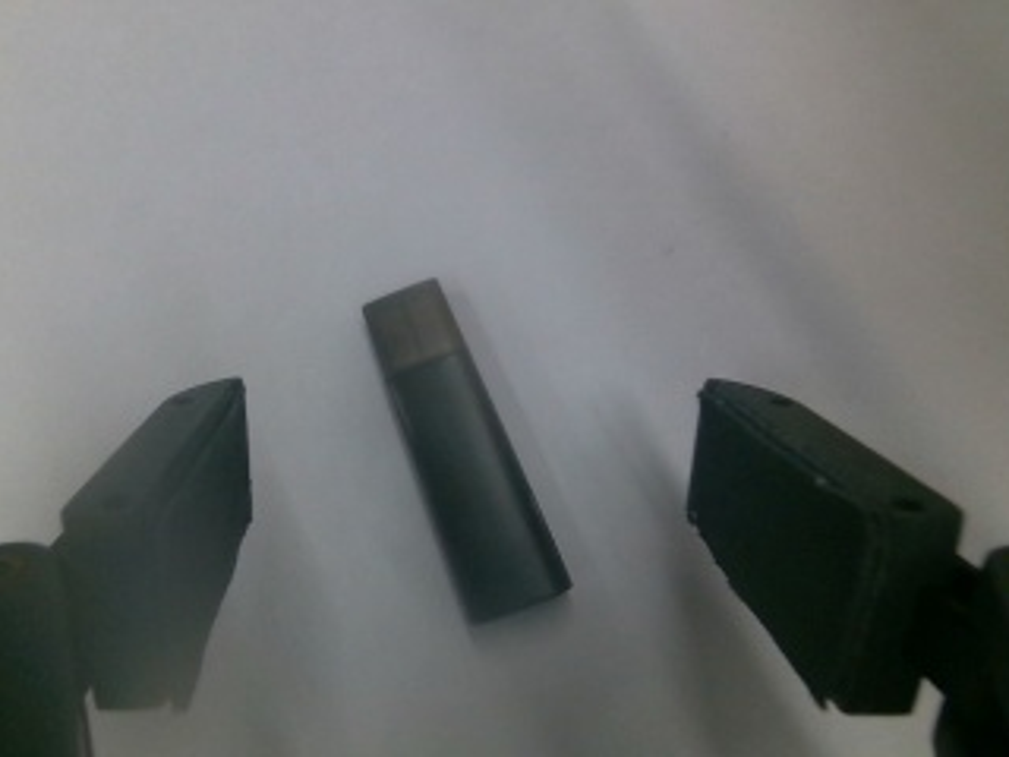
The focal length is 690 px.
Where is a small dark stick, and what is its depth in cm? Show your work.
Location: (461, 443)
Endpoints: (405, 288), (522, 611)
Size in pixels = √((522 − 405)² + (611 − 288)²) = 344 px
True size ≈ 6.1 cm
Depth = focal length × true size / size in pixels = 690 × 6.1 / 344 = 12.2 cm
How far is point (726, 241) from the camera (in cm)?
13.0
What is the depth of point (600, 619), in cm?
11.7
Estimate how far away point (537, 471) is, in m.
0.125
